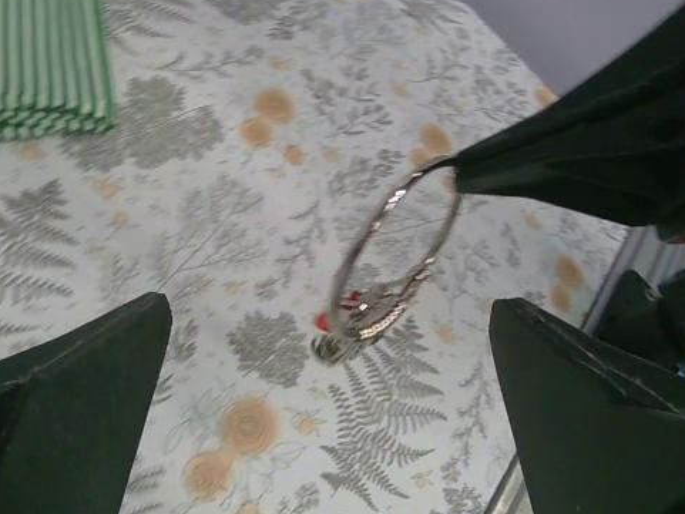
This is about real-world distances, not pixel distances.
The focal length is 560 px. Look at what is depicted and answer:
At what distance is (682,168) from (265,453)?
1.002 feet

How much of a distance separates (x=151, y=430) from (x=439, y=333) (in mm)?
249

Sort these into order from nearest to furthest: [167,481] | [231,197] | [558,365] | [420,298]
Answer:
[558,365], [167,481], [231,197], [420,298]

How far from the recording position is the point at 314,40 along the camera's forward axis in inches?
22.57

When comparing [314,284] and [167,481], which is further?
[314,284]

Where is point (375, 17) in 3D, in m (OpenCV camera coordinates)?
(0.038, -0.280, 0.636)

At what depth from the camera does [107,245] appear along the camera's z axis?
393 mm

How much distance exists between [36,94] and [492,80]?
1.686 ft

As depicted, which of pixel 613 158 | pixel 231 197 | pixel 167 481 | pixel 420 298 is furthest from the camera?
pixel 420 298

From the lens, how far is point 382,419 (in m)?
0.431

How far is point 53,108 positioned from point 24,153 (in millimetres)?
38

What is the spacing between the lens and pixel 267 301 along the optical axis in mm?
429

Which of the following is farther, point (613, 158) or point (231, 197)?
point (231, 197)

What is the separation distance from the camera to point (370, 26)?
626 millimetres

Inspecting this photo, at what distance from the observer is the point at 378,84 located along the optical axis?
0.590 meters

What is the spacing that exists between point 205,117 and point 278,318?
18.7 cm

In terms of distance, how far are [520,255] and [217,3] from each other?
399mm

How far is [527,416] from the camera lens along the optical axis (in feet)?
0.412

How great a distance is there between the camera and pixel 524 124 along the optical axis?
7.94 inches

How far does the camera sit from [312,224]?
0.478 m

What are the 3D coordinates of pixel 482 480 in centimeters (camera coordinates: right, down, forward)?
(11.2, 17.9, 44.8)

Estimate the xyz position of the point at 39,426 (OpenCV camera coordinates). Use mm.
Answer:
(-47, 26, 86)

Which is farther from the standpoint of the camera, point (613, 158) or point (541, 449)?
point (613, 158)
